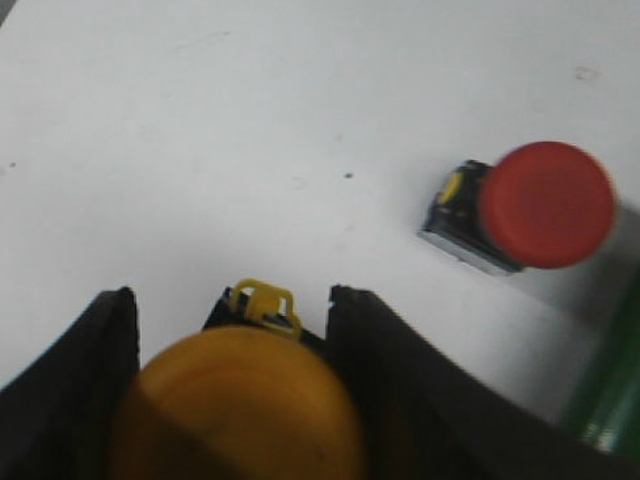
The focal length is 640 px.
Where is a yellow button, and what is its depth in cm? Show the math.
Pixel: (236, 432)
Endpoints: (125, 404), (353, 404)
Span in the image = 353 - 125 = 228 px
Physical span ~ 3.3 cm
Distance = focal length * physical span / span in the image = 640 * 3.3 / 228 = 9.3 cm
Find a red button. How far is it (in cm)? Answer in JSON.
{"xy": [533, 206], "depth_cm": 19.0}
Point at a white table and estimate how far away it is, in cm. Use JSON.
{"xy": [241, 97], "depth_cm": 27.5}
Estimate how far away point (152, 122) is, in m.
0.275
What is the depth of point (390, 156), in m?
0.268
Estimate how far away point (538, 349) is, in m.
0.255
